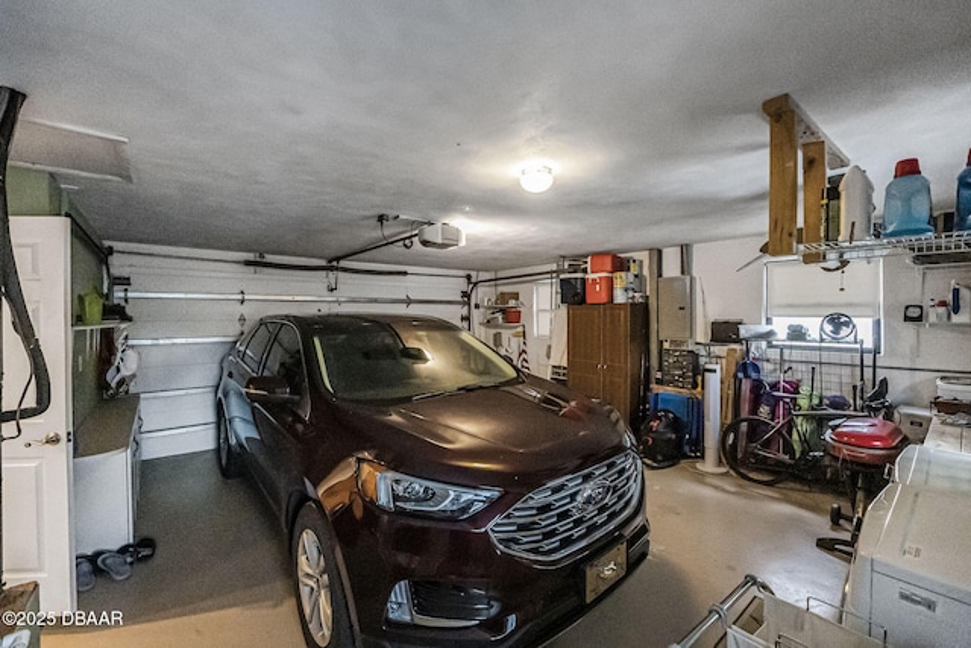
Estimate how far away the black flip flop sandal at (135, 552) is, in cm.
269.1
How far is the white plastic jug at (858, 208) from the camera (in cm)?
167.6
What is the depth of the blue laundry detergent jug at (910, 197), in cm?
161.7
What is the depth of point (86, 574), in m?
2.467
